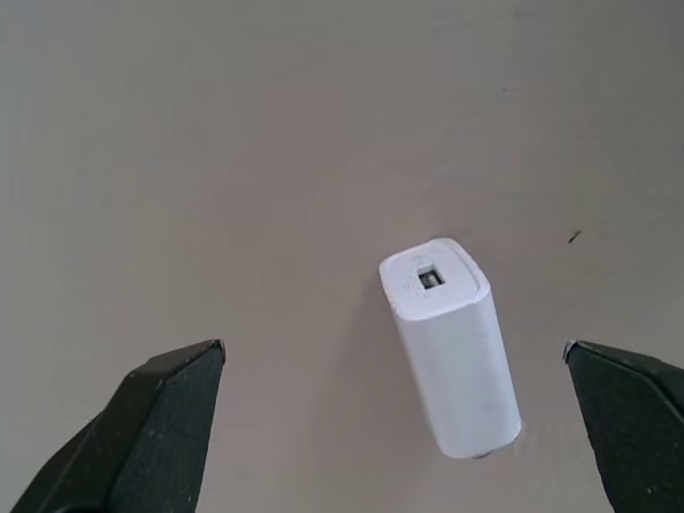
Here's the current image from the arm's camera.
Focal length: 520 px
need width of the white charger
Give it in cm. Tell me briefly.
Edge to edge, the white charger spans 2.2 cm.
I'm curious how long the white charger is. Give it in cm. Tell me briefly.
At full length, the white charger measures close to 5.8 cm.
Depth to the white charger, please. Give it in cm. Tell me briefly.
The distance from the camera to the white charger is 12.0 cm.
